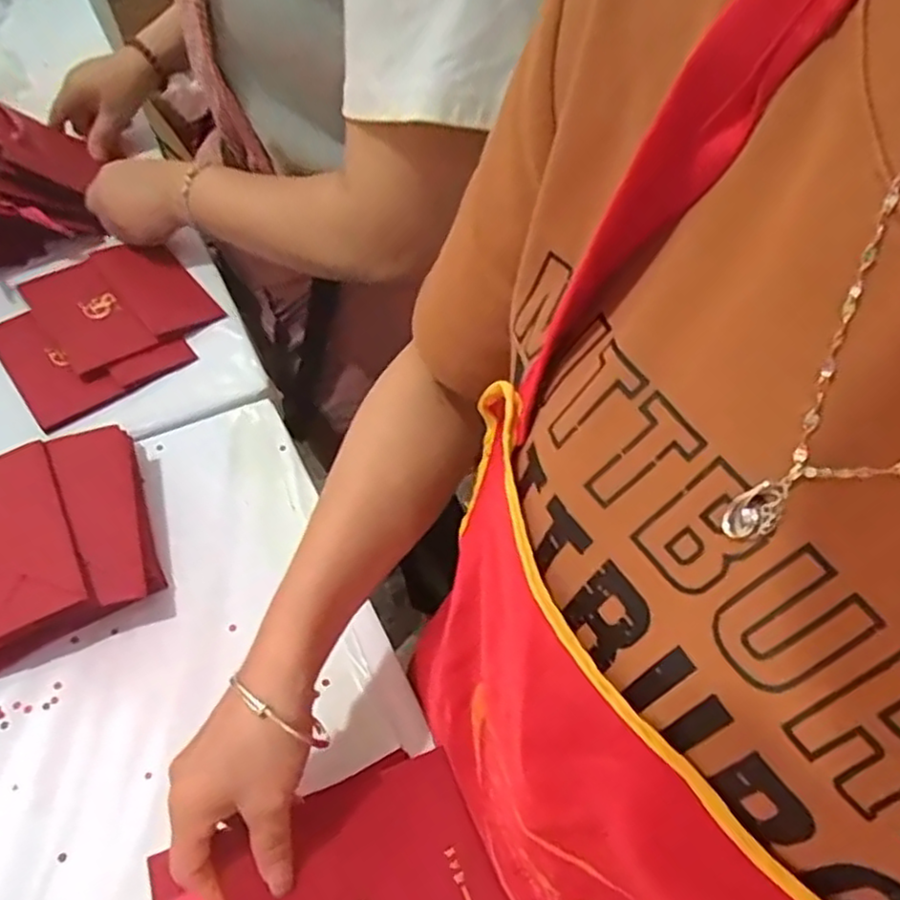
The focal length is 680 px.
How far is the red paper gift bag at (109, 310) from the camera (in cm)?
61.1
